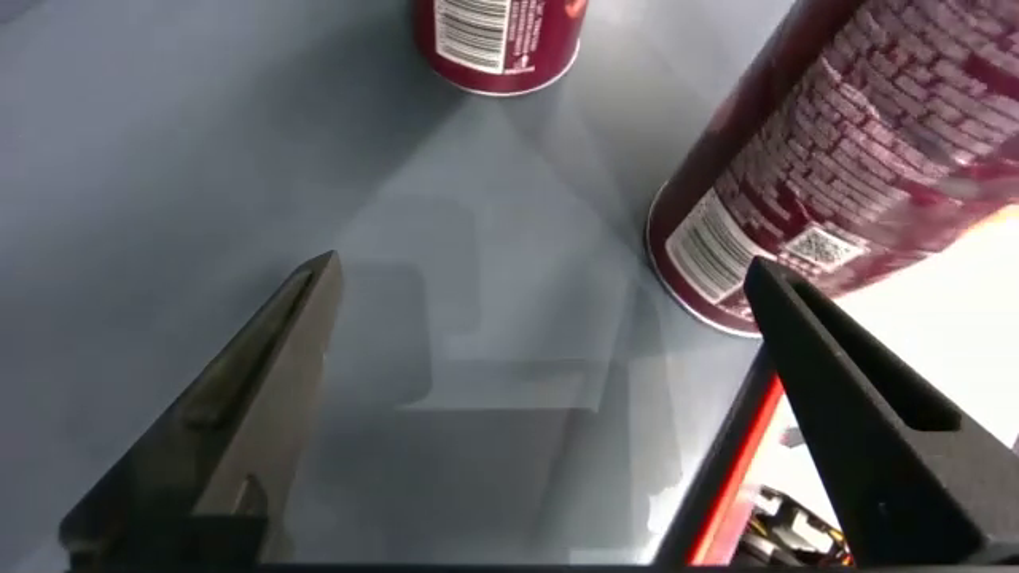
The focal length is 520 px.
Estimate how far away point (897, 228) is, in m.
0.107
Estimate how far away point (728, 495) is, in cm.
15.0
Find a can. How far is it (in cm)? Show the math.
Location: (500, 45)
Edge pixels: (419, 47), (578, 47)
Size in pixels = 578 - 419 = 159 px
Physical size ~ 5.9 cm
Distance from the camera = focal length * physical size / size in pixels = 520 * 5.9 / 159 = 19.3 cm
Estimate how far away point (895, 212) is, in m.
0.103
